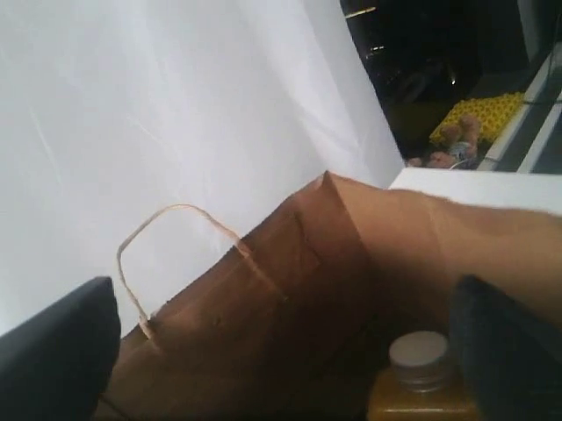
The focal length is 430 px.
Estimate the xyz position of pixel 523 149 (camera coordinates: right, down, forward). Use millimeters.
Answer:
(859, -147, 1537)

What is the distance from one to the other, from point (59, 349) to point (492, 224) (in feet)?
0.67

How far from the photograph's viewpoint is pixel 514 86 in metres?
1.85

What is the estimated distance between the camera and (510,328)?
9.1cm

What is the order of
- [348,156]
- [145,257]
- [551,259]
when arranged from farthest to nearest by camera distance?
1. [348,156]
2. [145,257]
3. [551,259]

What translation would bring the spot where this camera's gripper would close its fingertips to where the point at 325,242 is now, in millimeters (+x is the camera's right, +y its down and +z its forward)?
(27, 0, 149)

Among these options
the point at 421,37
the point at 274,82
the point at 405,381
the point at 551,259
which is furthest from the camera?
the point at 421,37

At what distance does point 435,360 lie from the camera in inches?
9.44

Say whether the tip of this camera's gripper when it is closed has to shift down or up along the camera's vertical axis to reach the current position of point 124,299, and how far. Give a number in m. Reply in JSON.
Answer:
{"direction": "down", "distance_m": 0.088}

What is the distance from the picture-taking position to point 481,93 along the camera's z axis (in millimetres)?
1924

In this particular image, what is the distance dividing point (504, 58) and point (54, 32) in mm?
2039

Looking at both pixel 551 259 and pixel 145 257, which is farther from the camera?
pixel 145 257

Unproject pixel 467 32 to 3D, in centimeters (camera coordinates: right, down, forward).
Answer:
(86.6, -73.5, 201.4)

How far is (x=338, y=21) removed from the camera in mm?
601

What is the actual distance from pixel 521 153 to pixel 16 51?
156.4 cm

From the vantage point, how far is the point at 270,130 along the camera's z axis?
0.58m

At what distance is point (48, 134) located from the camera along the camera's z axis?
0.42 metres

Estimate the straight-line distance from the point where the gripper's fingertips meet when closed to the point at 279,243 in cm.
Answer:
12.8

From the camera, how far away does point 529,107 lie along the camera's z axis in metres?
1.73

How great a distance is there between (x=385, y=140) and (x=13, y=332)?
0.65 metres

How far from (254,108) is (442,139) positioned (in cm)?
136.3

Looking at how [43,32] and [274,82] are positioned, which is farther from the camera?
[274,82]

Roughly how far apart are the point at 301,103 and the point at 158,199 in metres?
0.24

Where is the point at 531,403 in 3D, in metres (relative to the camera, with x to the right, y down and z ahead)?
(0.049, 0.042, 0.085)

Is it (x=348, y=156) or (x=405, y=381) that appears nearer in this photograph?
(x=405, y=381)

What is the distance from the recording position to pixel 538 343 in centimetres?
8.3

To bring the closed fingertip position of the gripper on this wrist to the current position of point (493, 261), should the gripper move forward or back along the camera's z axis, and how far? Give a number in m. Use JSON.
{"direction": "forward", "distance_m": 0.104}
